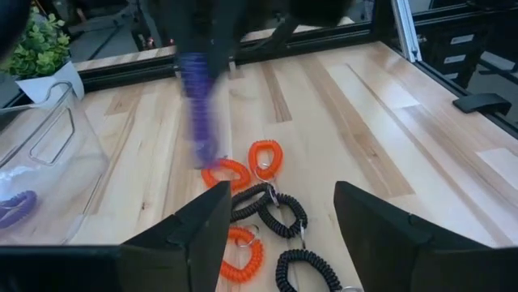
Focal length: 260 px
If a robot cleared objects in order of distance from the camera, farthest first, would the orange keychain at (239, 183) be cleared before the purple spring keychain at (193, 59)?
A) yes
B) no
A)
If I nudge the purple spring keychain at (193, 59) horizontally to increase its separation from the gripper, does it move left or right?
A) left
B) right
A)
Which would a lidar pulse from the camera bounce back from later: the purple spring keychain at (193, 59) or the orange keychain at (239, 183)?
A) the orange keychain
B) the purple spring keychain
A)
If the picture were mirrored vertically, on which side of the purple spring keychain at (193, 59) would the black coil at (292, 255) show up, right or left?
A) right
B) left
A)
